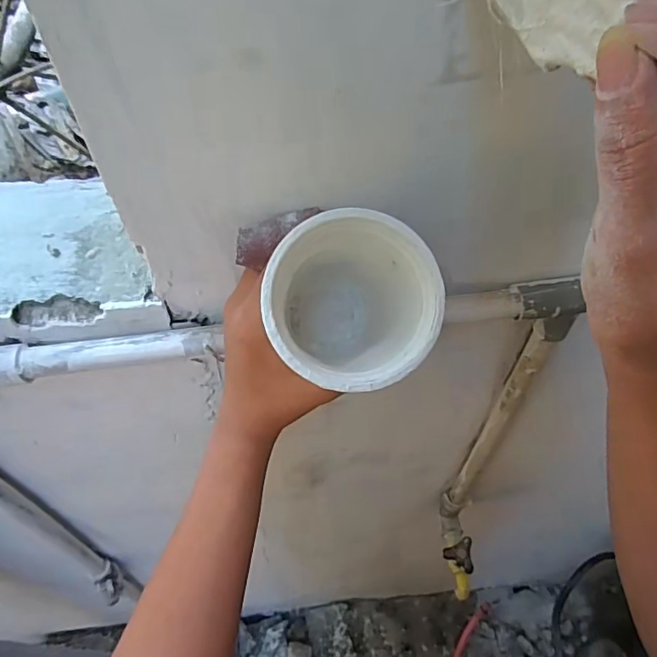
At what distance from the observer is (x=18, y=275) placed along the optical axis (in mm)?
387

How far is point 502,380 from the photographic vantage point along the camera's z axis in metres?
0.515

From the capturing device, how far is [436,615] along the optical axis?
4.528 feet

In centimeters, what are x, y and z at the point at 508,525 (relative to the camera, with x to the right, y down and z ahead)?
(49.8, 54.1, 141.0)

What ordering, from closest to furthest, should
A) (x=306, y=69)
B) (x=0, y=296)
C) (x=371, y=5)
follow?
1. (x=371, y=5)
2. (x=306, y=69)
3. (x=0, y=296)

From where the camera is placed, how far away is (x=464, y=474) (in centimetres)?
68.5

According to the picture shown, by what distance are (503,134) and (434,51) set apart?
0.066 metres

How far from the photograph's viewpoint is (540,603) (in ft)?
4.571

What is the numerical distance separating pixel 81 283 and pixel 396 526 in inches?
28.43

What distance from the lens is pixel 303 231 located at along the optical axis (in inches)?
9.77

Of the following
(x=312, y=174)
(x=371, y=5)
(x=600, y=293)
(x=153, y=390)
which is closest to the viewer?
(x=600, y=293)

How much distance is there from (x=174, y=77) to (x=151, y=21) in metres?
0.026

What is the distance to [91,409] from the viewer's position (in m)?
0.469

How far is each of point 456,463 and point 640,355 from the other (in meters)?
0.519

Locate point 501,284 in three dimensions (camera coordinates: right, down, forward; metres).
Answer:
(0.130, -0.033, 0.375)

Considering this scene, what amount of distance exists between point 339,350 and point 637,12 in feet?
0.860

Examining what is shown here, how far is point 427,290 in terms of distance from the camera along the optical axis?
25.8 centimetres

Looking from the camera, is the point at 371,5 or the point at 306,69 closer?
the point at 371,5

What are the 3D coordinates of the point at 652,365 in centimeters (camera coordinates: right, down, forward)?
(13.2, 1.5, 20.2)

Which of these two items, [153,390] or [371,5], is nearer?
[371,5]

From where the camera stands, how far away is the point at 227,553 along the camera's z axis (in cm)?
33.7

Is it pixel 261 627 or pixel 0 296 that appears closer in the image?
pixel 0 296

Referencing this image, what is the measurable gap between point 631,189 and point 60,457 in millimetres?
572
